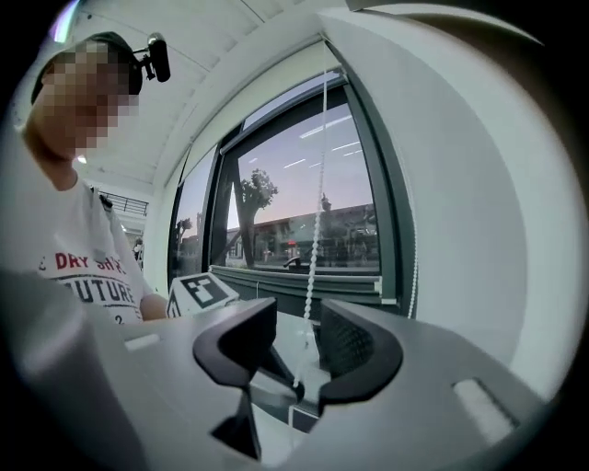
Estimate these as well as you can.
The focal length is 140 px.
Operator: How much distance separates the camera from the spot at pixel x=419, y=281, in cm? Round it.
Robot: About 22 cm.
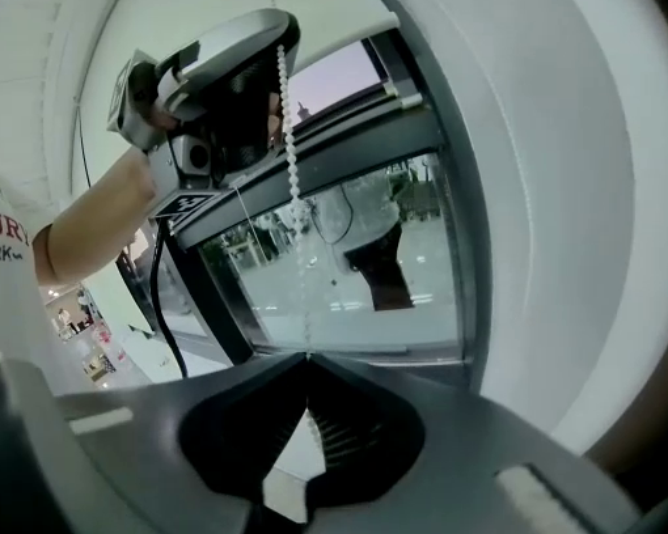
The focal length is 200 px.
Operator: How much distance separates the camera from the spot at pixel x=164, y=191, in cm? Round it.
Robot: About 12 cm.
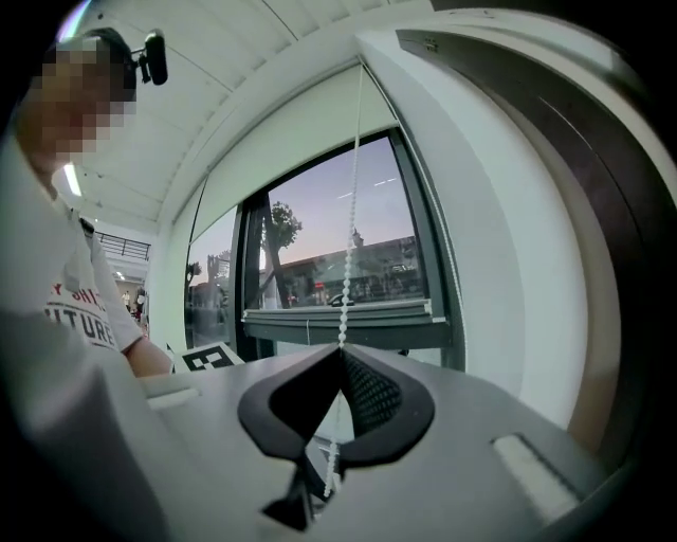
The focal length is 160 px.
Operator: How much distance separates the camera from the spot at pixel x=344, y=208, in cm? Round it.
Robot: About 56 cm.
